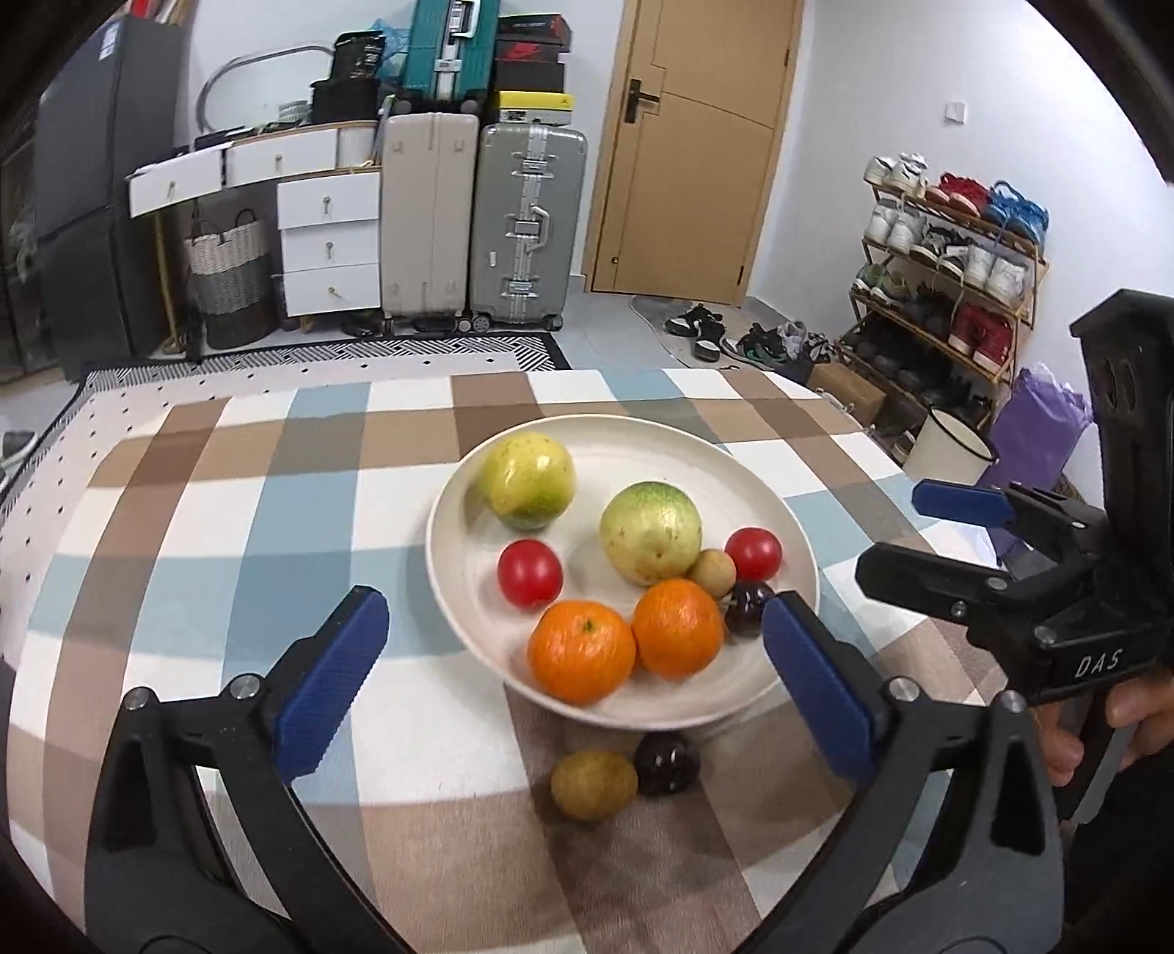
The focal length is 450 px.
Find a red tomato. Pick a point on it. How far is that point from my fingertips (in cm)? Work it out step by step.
Where the fingertips would meet: pixel (573, 578), depth ≈ 13.1 cm
Red tomato: pixel (527, 568), depth ≈ 21.5 cm
Forward = object depth − fingertip depth = 21.5 − 13.1 = 8.4 cm
Right of the fingertips ≈ -2.2 cm
Down from the fingertips ≈ 1.7 cm
Straight-line distance = √(forward² + right² + down²) = √(8.4² + (-2.2)² + 1.7²) = 8.8 cm
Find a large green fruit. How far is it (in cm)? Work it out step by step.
Position in the image: (650, 531)
Edge pixels: (603, 546), (700, 518)
Span in the image = √((700 − 603)² + (546 − 518)²) = 101 px
Actual span ≈ 5.2 cm
Depth = focal length × actual span / span in the image = 450 × 5.2 / 101 = 23.2 cm
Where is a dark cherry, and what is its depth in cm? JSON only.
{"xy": [666, 759], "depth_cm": 15.0}
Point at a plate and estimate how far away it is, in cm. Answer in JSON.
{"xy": [617, 452], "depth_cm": 33.1}
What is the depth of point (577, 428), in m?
0.324
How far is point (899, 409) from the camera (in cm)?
142.1
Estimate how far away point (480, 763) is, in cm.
16.2
